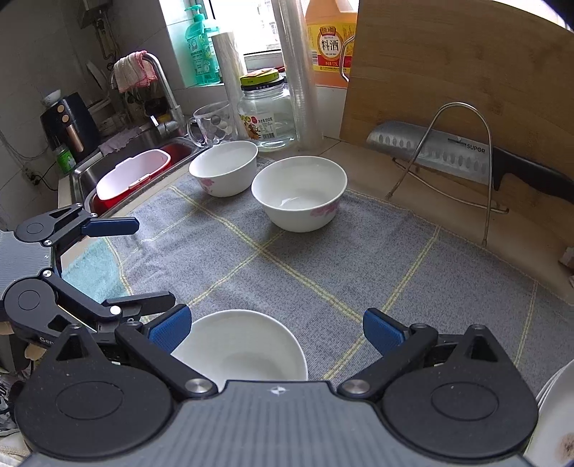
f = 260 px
- Could you estimate how far the tap is from the camera? Answer in meters.
- 0.572 m
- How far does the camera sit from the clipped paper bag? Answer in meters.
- Not in view
- I'd like the distance from the camera to the point at column 452, row 348. Answer in meters.
- 0.072 m
